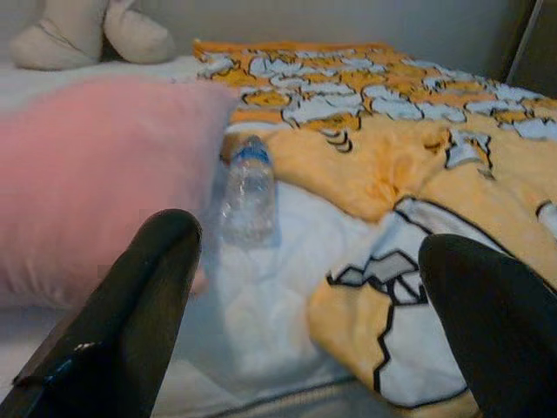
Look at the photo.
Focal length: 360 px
Listing the beige plush toy at pixel <64, 41> and the bottle at pixel <248, 206> by position from left to right, someone accidentally reversed the order. Which ended up first, the bottle at pixel <248, 206> or the beige plush toy at pixel <64, 41>?
Answer:
the bottle
If someone said the beige plush toy at pixel <64, 41> is to the right of the bottle at pixel <248, 206> in this photo, would they be right?
Answer:
no
Sorting by position in the frame with the lowest in the image listed first, which of the bottle at pixel <248, 206> or the beige plush toy at pixel <64, 41> comes first?
Answer:
the bottle
